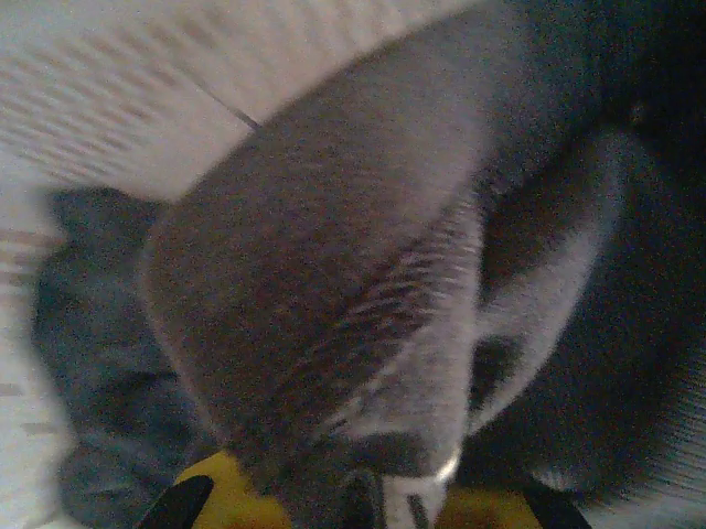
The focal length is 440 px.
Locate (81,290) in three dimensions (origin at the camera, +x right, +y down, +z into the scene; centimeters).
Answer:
(-14.2, 1.1, 22.6)

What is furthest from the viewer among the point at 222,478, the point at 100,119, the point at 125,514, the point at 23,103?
the point at 125,514

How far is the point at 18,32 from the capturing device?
0.162 metres

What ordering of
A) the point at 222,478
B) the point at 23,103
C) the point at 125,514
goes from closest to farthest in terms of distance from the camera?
1. the point at 222,478
2. the point at 23,103
3. the point at 125,514

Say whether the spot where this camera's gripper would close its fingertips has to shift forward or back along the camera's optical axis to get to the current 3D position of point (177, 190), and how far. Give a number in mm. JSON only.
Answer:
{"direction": "forward", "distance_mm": 140}

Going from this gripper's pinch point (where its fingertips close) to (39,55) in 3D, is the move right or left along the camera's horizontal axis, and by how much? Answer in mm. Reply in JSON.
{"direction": "left", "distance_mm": 124}

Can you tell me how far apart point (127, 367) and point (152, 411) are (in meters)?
0.027

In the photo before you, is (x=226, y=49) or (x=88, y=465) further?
(x=88, y=465)

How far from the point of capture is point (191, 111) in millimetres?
221

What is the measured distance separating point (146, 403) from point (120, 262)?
7.5 centimetres

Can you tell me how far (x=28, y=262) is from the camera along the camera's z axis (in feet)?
0.704

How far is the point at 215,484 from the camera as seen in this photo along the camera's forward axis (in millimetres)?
62

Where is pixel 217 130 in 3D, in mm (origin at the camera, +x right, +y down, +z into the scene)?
(-70, -72, 226)

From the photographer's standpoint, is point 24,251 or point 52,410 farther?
point 52,410

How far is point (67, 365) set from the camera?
22.7cm

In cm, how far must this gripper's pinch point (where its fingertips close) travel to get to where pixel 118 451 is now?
18.9

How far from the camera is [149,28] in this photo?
185mm

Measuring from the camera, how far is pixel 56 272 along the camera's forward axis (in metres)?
0.224

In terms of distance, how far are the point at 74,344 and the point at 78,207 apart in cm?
7.2

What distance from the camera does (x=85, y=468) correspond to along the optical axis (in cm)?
22.6

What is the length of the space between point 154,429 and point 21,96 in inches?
6.43

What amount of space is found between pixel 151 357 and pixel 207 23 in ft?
0.542

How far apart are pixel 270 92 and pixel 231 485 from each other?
0.650 feet

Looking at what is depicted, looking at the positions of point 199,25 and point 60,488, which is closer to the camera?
point 199,25

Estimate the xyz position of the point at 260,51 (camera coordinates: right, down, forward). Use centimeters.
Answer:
(-4.2, -10.1, 20.0)

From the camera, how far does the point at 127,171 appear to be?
0.737 ft

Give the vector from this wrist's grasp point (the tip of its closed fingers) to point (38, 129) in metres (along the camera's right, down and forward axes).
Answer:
(-0.138, -0.095, 0.093)
